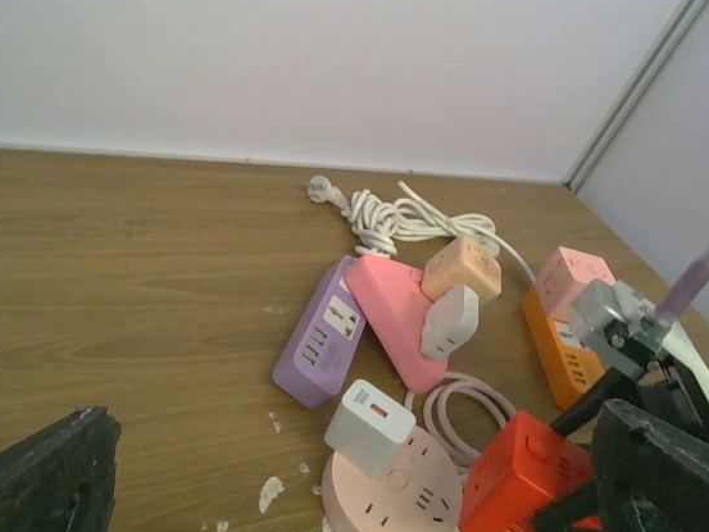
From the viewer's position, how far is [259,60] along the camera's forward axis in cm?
60.4

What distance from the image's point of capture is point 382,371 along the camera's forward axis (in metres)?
0.473

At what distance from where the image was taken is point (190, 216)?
55.1cm

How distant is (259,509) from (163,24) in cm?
49.2

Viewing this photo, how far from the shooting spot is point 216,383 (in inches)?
16.08

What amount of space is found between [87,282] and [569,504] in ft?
1.335

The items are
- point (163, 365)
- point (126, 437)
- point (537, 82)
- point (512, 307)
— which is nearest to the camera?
point (126, 437)

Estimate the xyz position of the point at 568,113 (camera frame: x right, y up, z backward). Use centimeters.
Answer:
(37.0, 26.4, -86.3)

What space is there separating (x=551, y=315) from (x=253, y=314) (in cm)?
32.4

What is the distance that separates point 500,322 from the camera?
0.579m

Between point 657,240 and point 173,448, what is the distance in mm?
829

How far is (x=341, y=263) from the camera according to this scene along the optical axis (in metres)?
0.495

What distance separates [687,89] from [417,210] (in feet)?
1.717

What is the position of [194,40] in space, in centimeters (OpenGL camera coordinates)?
(-18.2, 25.6, -56.0)

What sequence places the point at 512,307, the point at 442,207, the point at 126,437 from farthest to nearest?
the point at 442,207 > the point at 512,307 > the point at 126,437

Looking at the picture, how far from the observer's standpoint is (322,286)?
489 mm

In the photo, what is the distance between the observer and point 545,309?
0.565 metres

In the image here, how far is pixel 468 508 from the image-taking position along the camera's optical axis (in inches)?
11.49

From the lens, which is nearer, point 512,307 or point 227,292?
point 227,292

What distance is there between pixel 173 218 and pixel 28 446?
0.491m

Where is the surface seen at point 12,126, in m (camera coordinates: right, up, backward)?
(-0.385, 0.157, -0.553)

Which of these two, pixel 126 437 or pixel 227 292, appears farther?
pixel 227 292

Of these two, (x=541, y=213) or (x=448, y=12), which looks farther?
(x=541, y=213)
